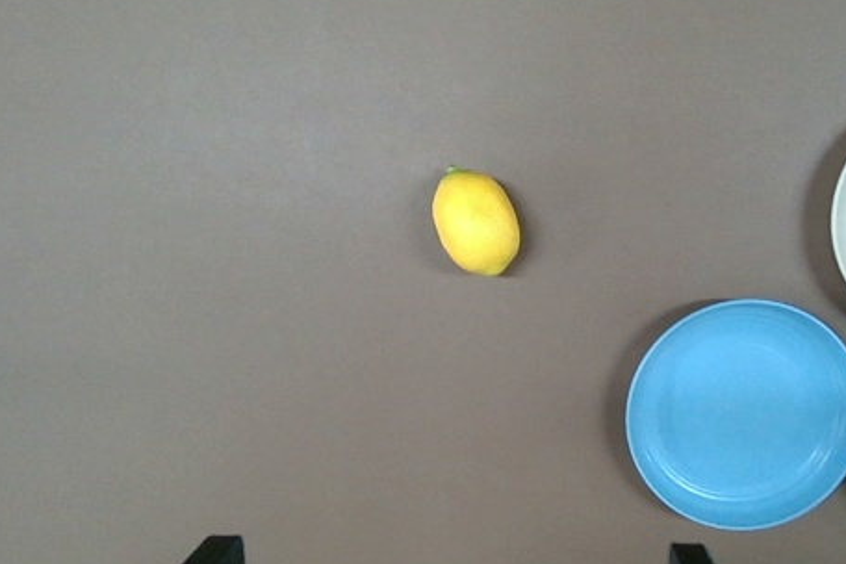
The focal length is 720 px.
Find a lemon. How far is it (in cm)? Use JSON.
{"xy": [475, 223], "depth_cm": 53.8}
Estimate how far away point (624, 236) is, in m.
0.604
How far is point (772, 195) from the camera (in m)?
0.594
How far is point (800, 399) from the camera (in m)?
0.611
